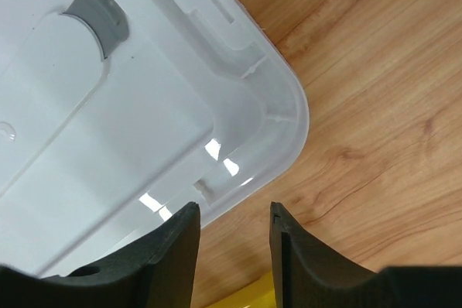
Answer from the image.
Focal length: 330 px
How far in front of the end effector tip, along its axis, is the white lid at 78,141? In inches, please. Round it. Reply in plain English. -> The approach depth from the fingertips to the white lid at 78,141 is about 2 in.
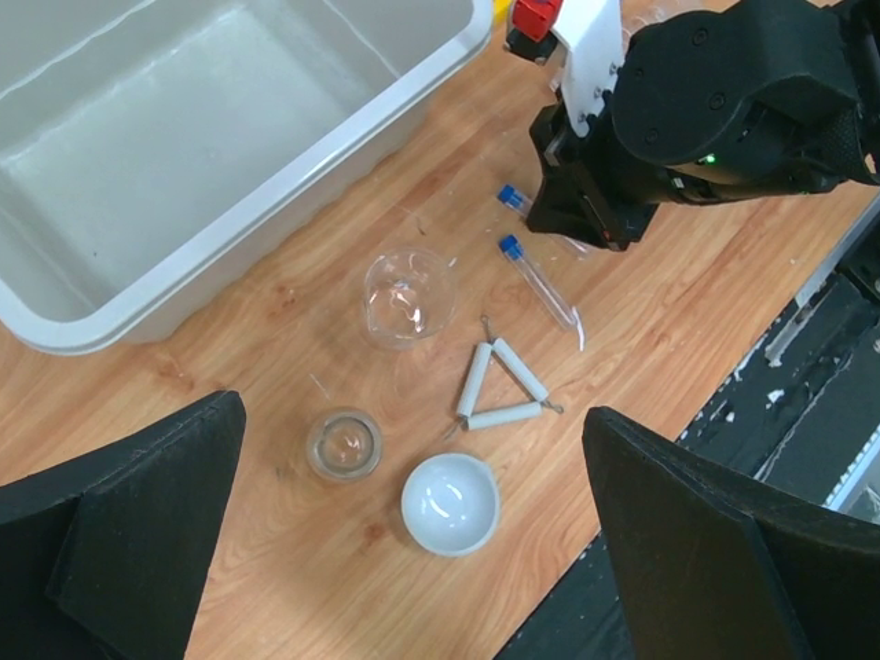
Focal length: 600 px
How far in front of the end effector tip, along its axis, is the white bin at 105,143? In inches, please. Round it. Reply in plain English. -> The approach depth from the fingertips to the white bin at 105,143 is about 11 in.
